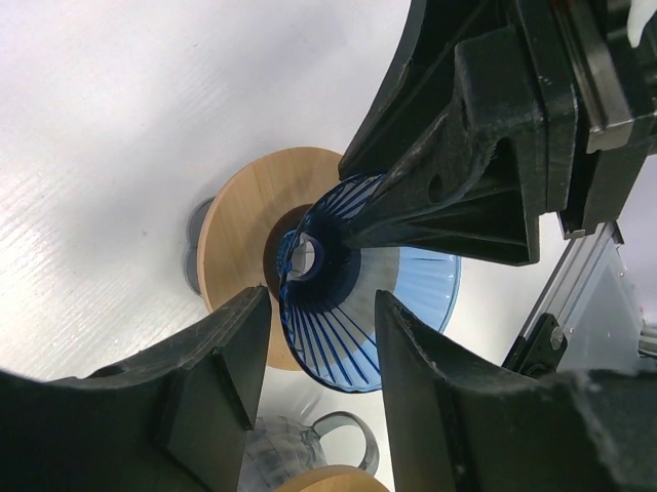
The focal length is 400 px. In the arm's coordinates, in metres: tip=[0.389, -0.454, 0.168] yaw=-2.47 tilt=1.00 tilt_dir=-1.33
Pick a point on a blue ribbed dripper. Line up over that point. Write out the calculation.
Blue ribbed dripper: pixel (329, 349)
Spot straight below the gripper: (260, 280)
Error right in the image ≈ 0.023 m
Error up in the image ≈ -0.031 m
Image right, in the arm's axes = (cos(yaw), sin(yaw)) = (cos(-2.47), sin(-2.47)) = (-0.783, -0.622)
Image up, in the arm's axes = (-sin(yaw), cos(yaw)) = (0.622, -0.783)
Move = error right × image right + error up × image up = 0.023 × (-0.783, -0.622) + (-0.031) × (0.622, -0.783) = (-0.037, 0.010) m
New position = tip + move = (0.389, -0.454) + (-0.037, 0.010) = (0.352, -0.444) m
Distance to move = √((-0.037)² + 0.010²) = 0.038 m
Lined up before moving (within 0.02 m)? 0.038 ≥ 0.02, so no
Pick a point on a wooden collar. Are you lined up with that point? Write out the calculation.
Wooden collar: pixel (241, 226)
Spot straight below the gripper: (260, 280)
Error right in the image ≈ -0.009 m
Error up in the image ≈ 0.027 m
Image right, in the arm's axes = (cos(yaw), sin(yaw)) = (cos(-2.47), sin(-2.47)) = (-0.783, -0.622)
Image up, in the arm's axes = (-sin(yaw), cos(yaw)) = (0.622, -0.783)
Move = error right × image right + error up × image up = -0.009 × (-0.783, -0.622) + 0.027 × (0.622, -0.783) = (0.024, -0.016) m
New position = tip + move = (0.389, -0.454) + (0.024, -0.016) = (0.413, -0.470) m
Distance to move = √(0.024² + (-0.016)²) = 0.029 m
Lined up (within 0.02 m)? 0.029 ≥ 0.02, so no
